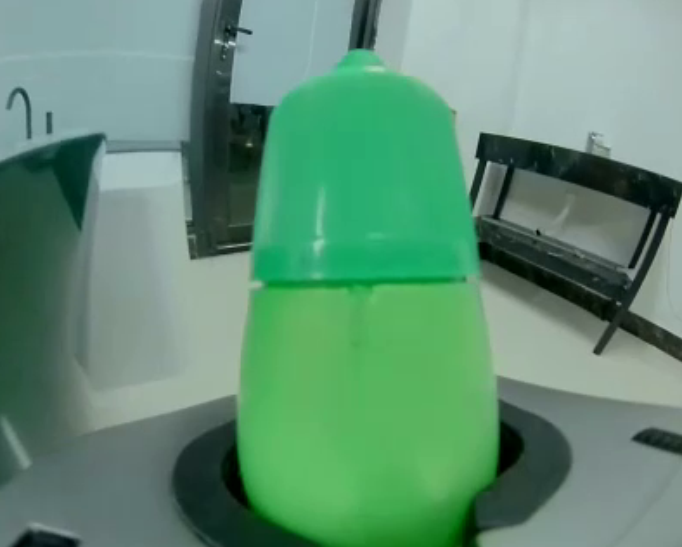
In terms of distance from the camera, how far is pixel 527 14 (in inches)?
36.68

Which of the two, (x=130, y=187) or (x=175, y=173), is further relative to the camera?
(x=175, y=173)

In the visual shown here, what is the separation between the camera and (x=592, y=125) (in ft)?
3.041

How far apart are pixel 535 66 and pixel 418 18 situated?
0.824 meters

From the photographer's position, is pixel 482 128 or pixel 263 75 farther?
pixel 482 128

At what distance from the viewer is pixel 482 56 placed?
116.9 cm

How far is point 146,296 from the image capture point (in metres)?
0.576

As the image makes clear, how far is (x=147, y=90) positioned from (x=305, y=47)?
31.98 inches

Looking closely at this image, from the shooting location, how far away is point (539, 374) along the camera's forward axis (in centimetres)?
82.1

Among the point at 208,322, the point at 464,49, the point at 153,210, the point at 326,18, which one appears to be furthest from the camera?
the point at 464,49

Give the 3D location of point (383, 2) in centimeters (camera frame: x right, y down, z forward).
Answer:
(21.0, -157.3, 104.1)

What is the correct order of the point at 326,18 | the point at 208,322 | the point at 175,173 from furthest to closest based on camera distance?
the point at 326,18 → the point at 208,322 → the point at 175,173

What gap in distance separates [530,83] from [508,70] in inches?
7.23

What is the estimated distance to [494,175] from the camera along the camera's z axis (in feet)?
4.735

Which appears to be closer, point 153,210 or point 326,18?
point 153,210

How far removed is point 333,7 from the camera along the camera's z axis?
101.2 centimetres

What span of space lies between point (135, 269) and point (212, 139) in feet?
2.853

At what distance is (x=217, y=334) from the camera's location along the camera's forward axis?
2.923 feet

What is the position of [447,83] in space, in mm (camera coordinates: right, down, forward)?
(640, -1158, 1271)

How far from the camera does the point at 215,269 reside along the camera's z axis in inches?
49.62

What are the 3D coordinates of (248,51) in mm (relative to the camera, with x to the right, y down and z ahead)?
(-478, -1048, 973)

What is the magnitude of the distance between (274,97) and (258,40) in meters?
0.301

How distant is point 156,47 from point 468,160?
1.838m
